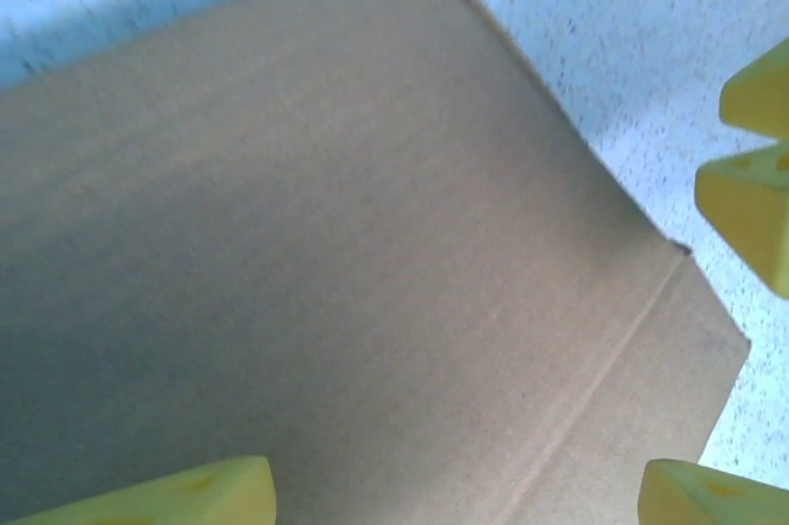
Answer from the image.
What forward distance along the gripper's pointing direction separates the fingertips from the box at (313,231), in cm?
6.7 cm

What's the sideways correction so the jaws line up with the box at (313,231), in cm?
left: 3.8 cm

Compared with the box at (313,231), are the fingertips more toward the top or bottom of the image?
bottom

